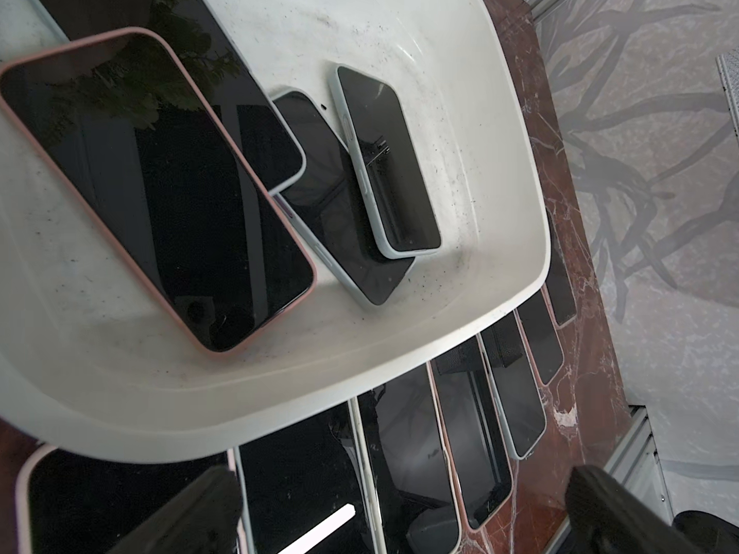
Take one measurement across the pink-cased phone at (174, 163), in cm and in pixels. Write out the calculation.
Real span ~ 7.5 cm
Opposite edges: (97, 226), (223, 125)
Apparent span = sqrt((223 - 97)**2 + (226 - 125)**2) = 161 px
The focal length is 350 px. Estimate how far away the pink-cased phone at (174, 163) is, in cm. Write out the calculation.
Distance = focal length * real span / apparent span = 350 * 7.5 / 161 = 16.3 cm
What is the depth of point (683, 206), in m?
0.56
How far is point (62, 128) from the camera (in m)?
0.15
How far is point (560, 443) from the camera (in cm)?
41.5
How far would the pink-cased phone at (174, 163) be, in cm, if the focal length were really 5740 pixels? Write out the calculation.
Distance = focal length * real span / apparent span = 5740 * 7.5 / 161 = 267.4 cm
